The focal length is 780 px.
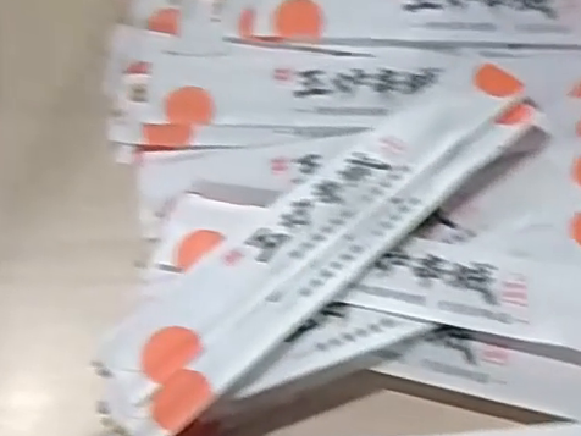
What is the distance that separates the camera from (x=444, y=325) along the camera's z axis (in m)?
0.396

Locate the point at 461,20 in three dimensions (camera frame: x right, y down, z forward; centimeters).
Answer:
(10.5, -11.9, 47.1)

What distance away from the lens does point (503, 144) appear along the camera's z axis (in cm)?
43.5

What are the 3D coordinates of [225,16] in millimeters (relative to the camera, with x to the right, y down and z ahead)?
(-40, -125, 492)

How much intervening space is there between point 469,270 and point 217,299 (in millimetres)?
132

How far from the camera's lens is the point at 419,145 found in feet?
1.429

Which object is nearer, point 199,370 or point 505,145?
point 199,370

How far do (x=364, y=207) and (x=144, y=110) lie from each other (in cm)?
15.8

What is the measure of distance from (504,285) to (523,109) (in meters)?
0.111

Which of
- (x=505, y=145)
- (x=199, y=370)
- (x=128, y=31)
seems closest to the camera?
(x=199, y=370)

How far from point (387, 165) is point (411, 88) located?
6.5 cm

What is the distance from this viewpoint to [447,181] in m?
0.423

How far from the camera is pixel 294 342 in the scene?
0.392 m

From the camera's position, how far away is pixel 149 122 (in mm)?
483

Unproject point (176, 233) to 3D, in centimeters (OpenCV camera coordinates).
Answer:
(-6.2, 0.9, 43.0)

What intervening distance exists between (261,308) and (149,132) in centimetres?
15.0

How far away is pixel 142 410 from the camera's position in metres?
0.373

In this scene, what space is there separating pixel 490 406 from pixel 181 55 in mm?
280

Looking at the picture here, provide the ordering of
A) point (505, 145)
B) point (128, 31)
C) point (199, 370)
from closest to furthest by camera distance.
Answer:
point (199, 370), point (505, 145), point (128, 31)

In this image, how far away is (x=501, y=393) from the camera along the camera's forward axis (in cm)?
38.8

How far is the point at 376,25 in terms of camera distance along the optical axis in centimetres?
47.6

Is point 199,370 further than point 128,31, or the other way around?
point 128,31
